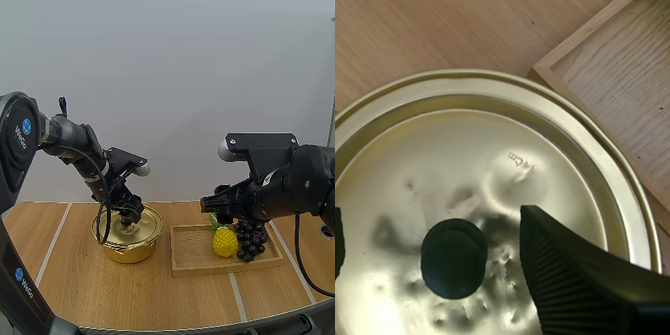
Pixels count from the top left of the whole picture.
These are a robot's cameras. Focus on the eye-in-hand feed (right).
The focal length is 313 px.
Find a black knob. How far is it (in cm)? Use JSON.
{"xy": [454, 258], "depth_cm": 10.9}
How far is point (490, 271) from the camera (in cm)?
13.1
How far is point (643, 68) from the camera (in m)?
0.214
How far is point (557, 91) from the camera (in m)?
0.199
